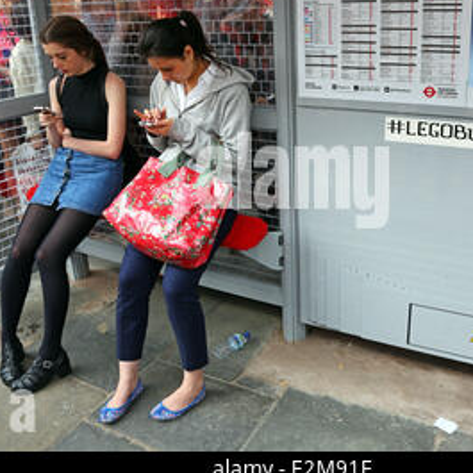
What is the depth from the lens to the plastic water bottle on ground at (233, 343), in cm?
293.9
